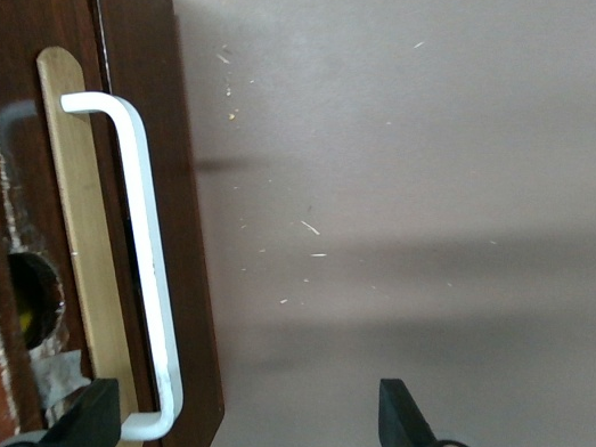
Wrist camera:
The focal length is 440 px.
Q1. How deep is the handle relative to the fingertips, in the gripper's pointing direction in inches?
A1. 1.9

Q2. Lateral offset, tool tip to the handle in inches? Count right as positive.
A2. -2.2

